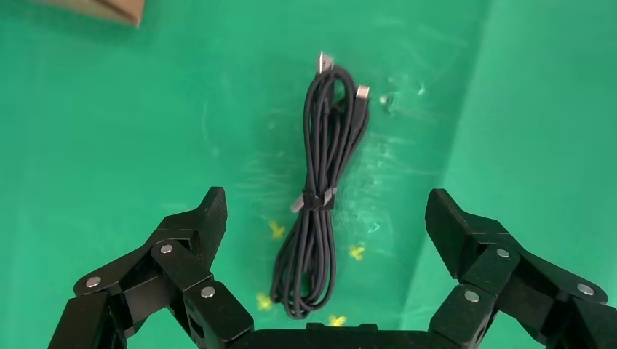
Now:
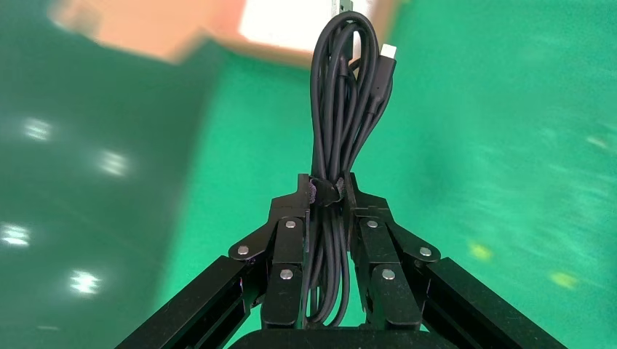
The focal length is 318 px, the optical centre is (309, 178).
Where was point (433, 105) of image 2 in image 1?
[205, 60]
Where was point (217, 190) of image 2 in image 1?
out of view
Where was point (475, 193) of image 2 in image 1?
[257, 171]
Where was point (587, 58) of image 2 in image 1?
[363, 13]
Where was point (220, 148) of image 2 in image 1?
out of view
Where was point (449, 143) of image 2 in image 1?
[226, 110]
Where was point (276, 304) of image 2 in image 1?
on the gripper
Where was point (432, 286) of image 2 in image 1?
on the gripper
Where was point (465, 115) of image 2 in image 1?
[242, 74]
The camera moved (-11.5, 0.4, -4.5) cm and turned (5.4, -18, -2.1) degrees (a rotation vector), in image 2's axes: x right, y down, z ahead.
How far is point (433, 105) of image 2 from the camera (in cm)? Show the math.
In image 1: (205, 60)
Lens distortion: small
Corrected for the turn = (205, 60) rotated by (-5.4, 18, 2.1) degrees = (313, 96)
Parallax in x = 313 - 433 = -120 px
Pixels from centre = 313 - 309 = 4 px
Depth = (focal length × move right - pixels from centre × move ahead) / parallax = (318 × (-11.5) - 4 × (-4.5)) / (-120) = (-3657 - (-18)) / (-120) = -3639 / (-120) = 30.3 cm
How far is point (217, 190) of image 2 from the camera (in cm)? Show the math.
In image 1: out of view, so can't triangulate
Depth ≈ 37.0 cm
